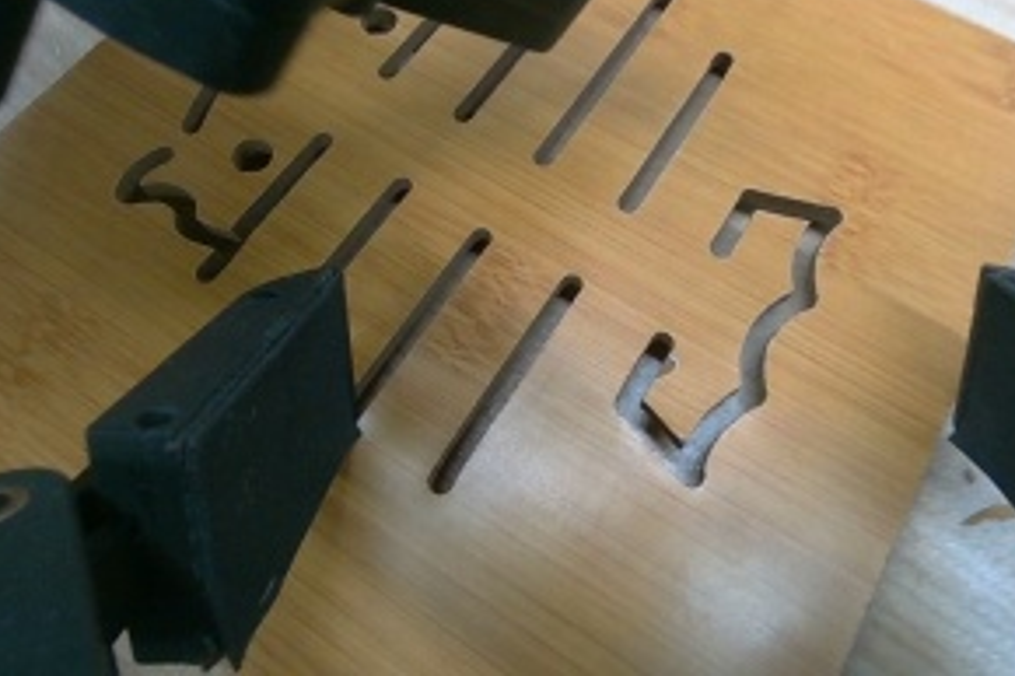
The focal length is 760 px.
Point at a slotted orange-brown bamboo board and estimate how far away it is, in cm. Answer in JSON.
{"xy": [579, 565], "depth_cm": 10.1}
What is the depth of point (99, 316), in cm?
11.3
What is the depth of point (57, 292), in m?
0.12
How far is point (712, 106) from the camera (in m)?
0.13
